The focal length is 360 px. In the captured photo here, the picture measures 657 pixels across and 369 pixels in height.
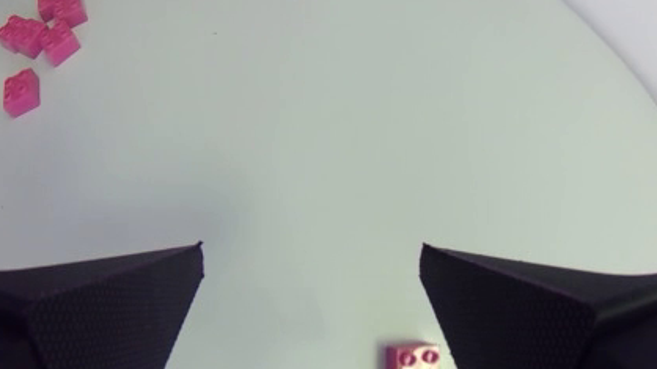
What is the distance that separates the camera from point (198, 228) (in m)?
0.225

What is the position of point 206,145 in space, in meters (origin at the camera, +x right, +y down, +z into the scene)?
(-0.087, -0.027, 0.245)

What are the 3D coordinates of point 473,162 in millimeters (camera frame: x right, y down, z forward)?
(122, -17, 284)

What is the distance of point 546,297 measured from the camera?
56 millimetres

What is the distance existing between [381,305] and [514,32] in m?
0.350

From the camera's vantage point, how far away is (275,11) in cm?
29.8

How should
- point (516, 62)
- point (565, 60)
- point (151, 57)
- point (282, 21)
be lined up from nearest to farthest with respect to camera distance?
point (151, 57) → point (282, 21) → point (516, 62) → point (565, 60)

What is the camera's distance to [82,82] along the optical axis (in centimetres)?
24.0

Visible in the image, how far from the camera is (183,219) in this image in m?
0.225

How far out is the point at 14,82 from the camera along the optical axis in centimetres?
20.6

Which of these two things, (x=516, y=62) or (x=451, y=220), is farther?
(x=516, y=62)

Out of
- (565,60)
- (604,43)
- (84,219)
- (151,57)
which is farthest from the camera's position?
(604,43)

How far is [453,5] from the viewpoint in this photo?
0.352m

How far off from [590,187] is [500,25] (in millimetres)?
212

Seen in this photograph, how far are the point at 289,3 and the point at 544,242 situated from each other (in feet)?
1.049

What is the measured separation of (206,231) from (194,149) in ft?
0.197

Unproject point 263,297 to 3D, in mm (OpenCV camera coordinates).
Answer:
(-41, 73, 219)

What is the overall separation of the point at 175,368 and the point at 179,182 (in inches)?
4.96

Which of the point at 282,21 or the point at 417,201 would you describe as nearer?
the point at 417,201

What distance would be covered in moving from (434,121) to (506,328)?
0.241 m

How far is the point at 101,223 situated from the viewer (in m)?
0.211

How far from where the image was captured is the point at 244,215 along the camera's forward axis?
234mm

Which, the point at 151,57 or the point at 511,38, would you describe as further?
the point at 511,38
